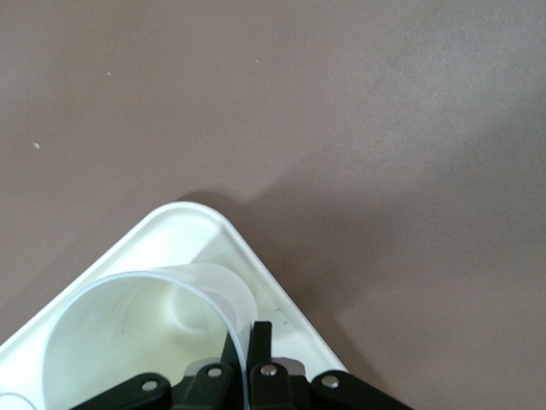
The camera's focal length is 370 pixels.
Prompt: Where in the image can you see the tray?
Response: (205, 226)

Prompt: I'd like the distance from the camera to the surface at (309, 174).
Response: about 20 cm

